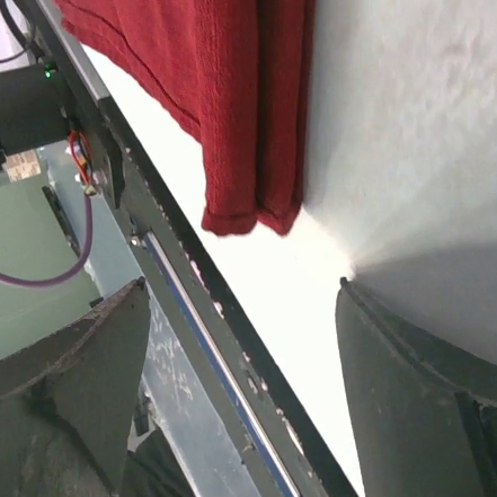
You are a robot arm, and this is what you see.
| the cloth located at [178, 12] horizontal side vs hand | Left |
| tool tip to the cloth located at [178, 12] along axis | 86 millimeters |
